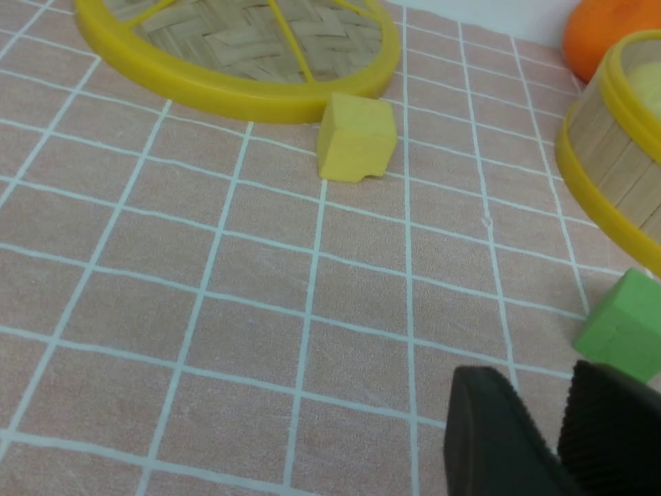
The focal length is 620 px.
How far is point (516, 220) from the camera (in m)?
0.360
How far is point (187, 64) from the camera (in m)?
0.351
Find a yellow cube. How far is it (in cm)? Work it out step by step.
Position in the image: (357, 129)
Opposite edges: (349, 182), (364, 98)
Size in pixels = √((364 - 349)² + (182 - 98)²) = 85 px
Physical size ≈ 4.7 cm
Distance from the camera = focal length × physical size / size in pixels = 620 × 4.7 / 85 = 34.3 cm
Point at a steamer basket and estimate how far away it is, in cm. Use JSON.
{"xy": [651, 191], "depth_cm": 34.2}
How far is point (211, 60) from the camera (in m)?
0.360
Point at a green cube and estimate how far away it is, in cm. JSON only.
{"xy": [633, 338], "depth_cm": 28.1}
